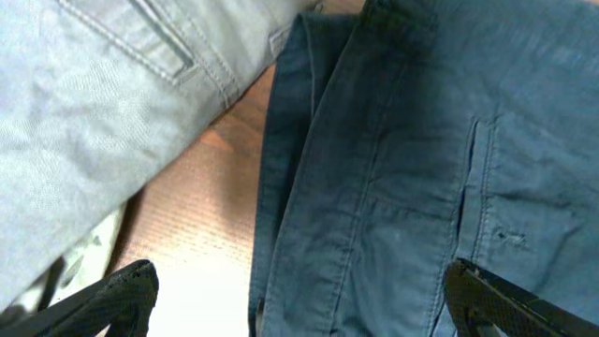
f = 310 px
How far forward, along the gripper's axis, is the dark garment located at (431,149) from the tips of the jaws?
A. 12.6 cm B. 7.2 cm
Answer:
A.
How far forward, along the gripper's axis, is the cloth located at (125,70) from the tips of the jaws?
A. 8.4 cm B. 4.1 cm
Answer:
A.
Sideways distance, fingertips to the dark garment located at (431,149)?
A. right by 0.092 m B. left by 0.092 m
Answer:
A.
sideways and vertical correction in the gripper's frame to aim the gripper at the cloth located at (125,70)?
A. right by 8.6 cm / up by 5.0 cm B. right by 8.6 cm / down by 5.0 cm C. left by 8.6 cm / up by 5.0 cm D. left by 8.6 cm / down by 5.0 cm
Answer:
C.
